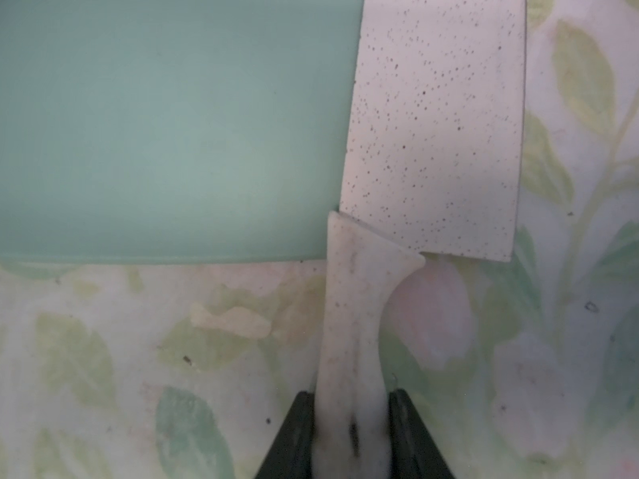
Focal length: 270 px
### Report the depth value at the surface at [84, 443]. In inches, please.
~4.0 inches.

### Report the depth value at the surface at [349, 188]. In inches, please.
~4.0 inches.

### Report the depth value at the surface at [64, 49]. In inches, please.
~4.1 inches.

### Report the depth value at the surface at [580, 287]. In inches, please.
~4.1 inches.

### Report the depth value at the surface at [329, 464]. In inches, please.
~2.6 inches.

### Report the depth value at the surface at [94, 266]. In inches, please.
~4.1 inches.

